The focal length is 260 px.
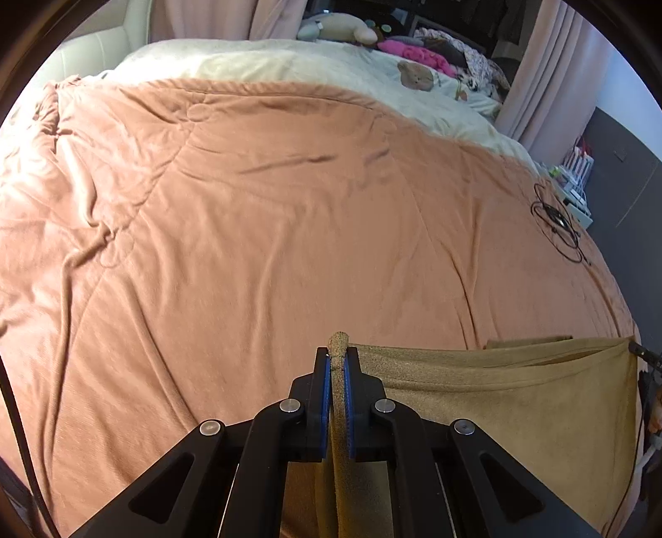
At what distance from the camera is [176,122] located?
387 mm

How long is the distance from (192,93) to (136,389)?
1.774ft

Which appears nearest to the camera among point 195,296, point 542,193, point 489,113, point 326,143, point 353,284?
point 195,296

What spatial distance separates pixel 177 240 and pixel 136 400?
0.17m

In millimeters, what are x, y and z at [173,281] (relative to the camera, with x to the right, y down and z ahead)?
(-145, 9, 205)

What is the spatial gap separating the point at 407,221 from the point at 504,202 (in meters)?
0.30

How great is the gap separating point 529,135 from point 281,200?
1.55 meters

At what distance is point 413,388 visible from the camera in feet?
0.46

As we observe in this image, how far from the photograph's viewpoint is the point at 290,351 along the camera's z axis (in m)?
0.19

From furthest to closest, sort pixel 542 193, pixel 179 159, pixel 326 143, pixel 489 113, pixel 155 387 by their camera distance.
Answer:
pixel 489 113, pixel 542 193, pixel 326 143, pixel 179 159, pixel 155 387

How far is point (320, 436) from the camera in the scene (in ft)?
0.20

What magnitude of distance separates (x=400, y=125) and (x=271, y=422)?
59.9cm

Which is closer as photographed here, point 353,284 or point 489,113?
point 353,284

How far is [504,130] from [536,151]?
0.28m

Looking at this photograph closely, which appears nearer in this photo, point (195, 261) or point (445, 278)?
point (195, 261)

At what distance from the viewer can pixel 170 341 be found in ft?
0.56

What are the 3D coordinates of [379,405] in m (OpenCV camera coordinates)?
(0.015, 0.043, 0.072)

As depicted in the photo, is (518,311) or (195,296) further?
(518,311)

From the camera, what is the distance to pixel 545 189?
0.59 metres

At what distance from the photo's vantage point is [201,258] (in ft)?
0.75

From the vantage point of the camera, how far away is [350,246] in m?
0.27

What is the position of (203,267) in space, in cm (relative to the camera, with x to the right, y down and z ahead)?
(-12.0, -0.3, 22.2)

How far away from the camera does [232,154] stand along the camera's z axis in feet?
1.18
